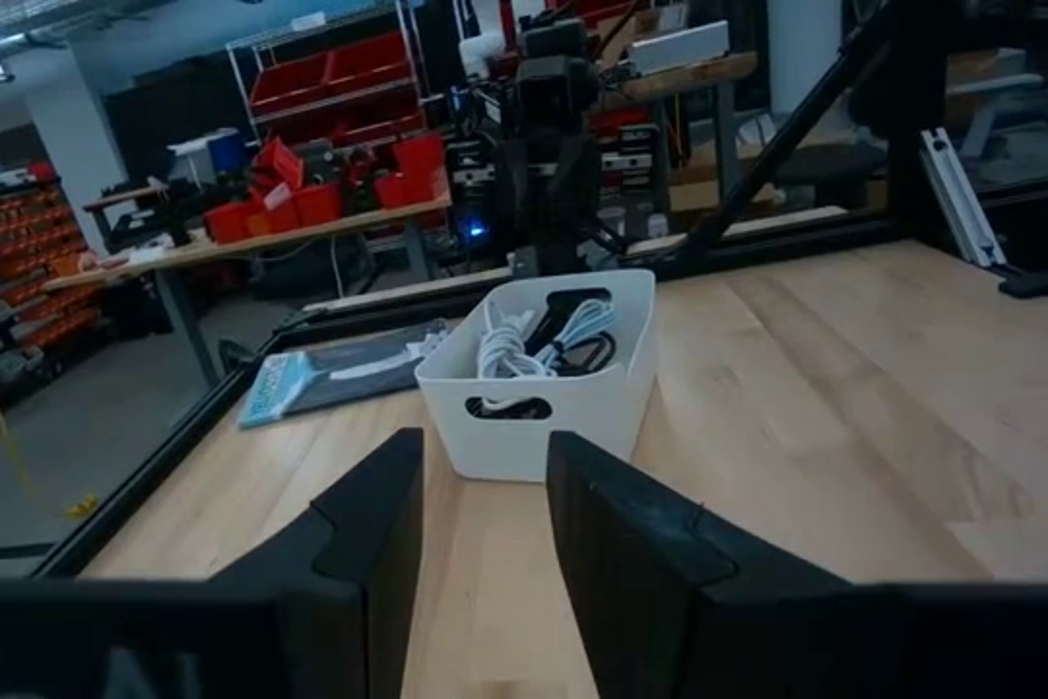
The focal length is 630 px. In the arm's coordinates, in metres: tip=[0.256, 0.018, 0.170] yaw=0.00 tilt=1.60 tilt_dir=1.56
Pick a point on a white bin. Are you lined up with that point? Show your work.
White bin: pixel (497, 447)
Spot straight below the gripper: below the image
Gap right in the image ≈ -0.001 m
Gap up in the image ≈ 0.273 m
Image right, in the arm's axes = (cos(yaw), sin(yaw)) = (cos(0.00), sin(0.00)) = (1.000, 0.000)
Image up, in the arm's axes = (-sin(yaw), cos(yaw)) = (0.000, 1.000)
Move = gap right × image right + gap up × image up = -0.001 × (1.000, 0.000) + 0.273 × (0.000, 1.000) = (-0.001, 0.273) m
Goal = tip + move = (0.256, 0.018) + (-0.001, 0.273) = (0.255, 0.291) m
Distance to move = √((-0.001)² + 0.273²) = 0.273 m
Lined up (within 0.02 m)? 0.273 ≥ 0.02, so no
